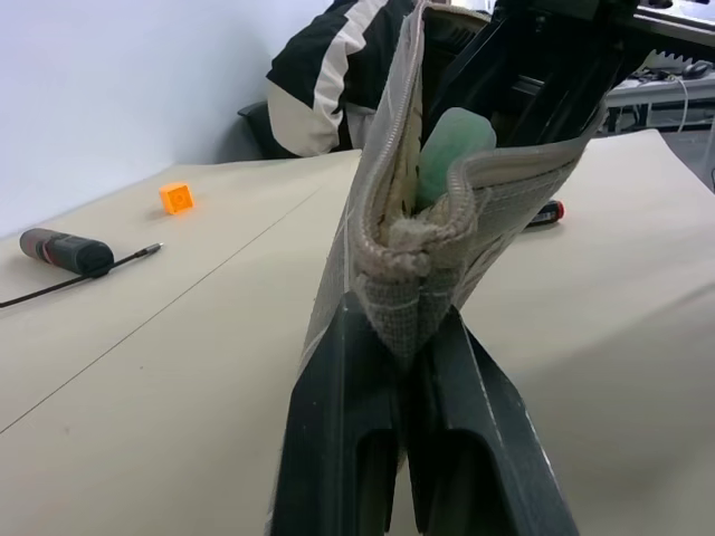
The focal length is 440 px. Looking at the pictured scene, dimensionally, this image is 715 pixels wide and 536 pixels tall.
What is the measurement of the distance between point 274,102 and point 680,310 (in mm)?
699

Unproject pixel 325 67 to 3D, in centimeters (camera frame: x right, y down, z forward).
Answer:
(-4.8, -34.8, 75.3)

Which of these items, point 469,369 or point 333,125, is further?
point 333,125

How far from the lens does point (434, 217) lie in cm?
6.9

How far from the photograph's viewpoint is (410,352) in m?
0.068

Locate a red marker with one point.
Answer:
(544,212)

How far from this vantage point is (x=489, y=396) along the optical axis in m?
0.060

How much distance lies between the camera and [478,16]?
135mm

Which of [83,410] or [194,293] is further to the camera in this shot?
[194,293]

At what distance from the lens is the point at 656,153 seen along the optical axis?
19.29 inches

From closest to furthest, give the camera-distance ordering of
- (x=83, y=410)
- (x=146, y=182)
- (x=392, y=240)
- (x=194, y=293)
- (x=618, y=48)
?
(x=392, y=240), (x=618, y=48), (x=83, y=410), (x=194, y=293), (x=146, y=182)

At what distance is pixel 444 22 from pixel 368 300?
0.371 feet

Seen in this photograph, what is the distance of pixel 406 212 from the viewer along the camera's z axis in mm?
80

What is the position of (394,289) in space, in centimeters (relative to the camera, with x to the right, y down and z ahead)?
(0.6, 0.3, 6.1)

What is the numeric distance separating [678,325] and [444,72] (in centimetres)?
18.9

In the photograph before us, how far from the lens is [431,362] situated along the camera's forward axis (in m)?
0.064

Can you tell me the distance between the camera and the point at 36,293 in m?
0.387

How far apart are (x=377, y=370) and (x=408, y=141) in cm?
4.7
